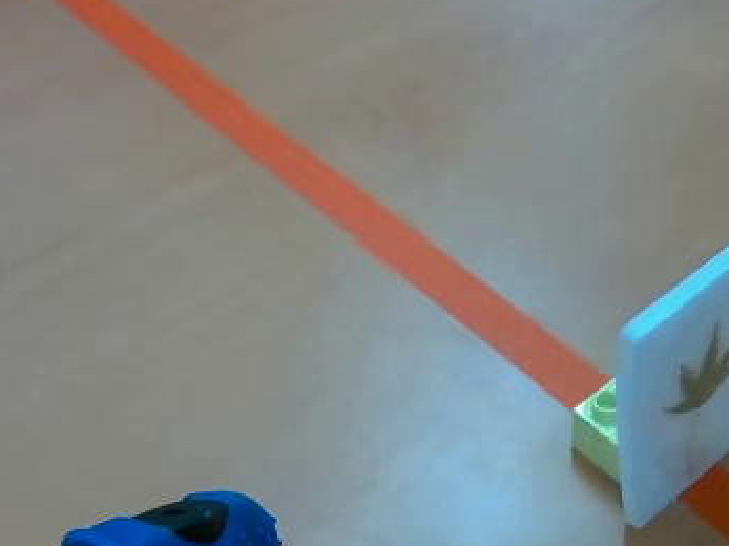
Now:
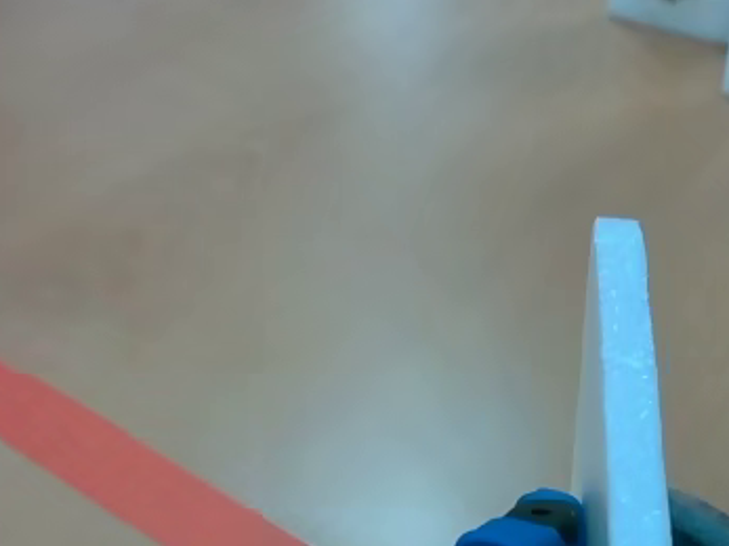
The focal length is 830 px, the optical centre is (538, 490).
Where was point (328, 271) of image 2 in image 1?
[567, 143]
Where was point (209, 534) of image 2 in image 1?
[474, 305]
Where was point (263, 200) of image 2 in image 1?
[520, 80]
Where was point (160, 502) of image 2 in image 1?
[441, 279]
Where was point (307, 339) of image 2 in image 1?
[549, 188]
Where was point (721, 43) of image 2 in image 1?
out of view
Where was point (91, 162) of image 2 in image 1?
[388, 27]
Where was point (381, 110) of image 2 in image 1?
[615, 24]
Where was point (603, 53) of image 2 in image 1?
out of view
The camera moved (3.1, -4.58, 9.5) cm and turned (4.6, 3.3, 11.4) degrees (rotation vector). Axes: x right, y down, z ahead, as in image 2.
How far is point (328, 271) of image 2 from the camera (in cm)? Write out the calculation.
Same point in image 1: (567, 143)
Lens distortion: small
Corrected for the turn = (567, 143) rotated by (-4.6, -3.3, -11.4) degrees = (459, 224)
Parallax in x = 459 - 328 = 131 px
Pixels from centre = 459 - 538 = -79 px
Depth = (focal length * move right - pixels from centre * move ahead) / parallax = (830 * 3.1 - (-79) * 9.5) / 131 = (2573 - (-750.5)) / 131 = 3323.5 / 131 = 25.4 cm
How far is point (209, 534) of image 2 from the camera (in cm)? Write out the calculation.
Same point in image 1: (474, 305)
Lens distortion: small
Corrected for the turn = (474, 305) rotated by (-4.6, -3.3, -11.4) degrees = (399, 393)
Parallax in x = 399 - 209 = 190 px
Pixels from centre = 399 - 538 = -139 px
Depth = (focal length * move right - pixels from centre * move ahead) / parallax = (830 * 3.1 - (-139) * 9.5) / 190 = (2573 - (-1320.5)) / 190 = 3893.5 / 190 = 20.5 cm
